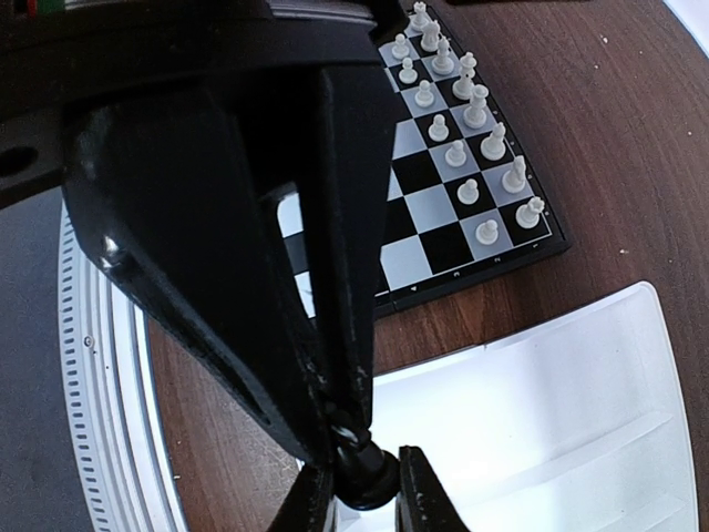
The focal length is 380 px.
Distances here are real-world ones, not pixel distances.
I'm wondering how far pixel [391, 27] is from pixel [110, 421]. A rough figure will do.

~372 mm

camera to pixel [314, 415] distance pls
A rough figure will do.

~69 mm

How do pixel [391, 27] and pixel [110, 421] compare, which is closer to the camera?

pixel [391, 27]

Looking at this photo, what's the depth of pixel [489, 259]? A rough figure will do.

~254 mm

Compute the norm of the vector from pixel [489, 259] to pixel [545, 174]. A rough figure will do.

~98 mm

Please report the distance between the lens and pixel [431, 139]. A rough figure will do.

~280 mm

